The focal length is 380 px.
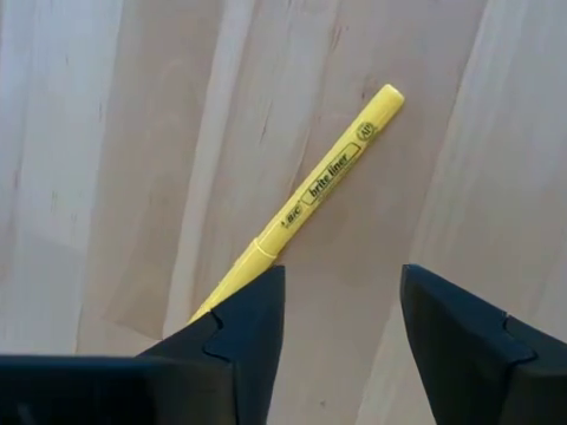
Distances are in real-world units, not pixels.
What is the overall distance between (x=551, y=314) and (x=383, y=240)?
0.059 m

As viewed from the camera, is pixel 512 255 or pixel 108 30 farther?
pixel 108 30

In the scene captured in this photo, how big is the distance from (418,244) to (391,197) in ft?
0.063

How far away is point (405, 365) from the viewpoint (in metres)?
0.137

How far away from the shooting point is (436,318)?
0.263ft

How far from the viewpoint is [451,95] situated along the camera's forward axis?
0.419 ft

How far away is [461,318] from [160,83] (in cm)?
14.3

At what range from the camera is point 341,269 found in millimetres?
143

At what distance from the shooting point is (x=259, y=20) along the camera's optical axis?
0.145 m

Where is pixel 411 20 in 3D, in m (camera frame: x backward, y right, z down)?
(-0.129, 0.044, -0.066)

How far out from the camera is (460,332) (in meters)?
0.070

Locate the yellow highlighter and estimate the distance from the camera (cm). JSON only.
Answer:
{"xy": [301, 207], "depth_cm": 14.2}

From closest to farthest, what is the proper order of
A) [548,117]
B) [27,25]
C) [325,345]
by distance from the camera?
1. [548,117]
2. [325,345]
3. [27,25]

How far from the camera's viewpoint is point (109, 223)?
0.565 feet

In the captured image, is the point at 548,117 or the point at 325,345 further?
the point at 325,345

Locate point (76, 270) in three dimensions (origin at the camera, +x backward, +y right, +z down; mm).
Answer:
(-180, -96, 27)

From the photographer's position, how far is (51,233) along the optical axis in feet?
0.599

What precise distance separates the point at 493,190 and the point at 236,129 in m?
0.096
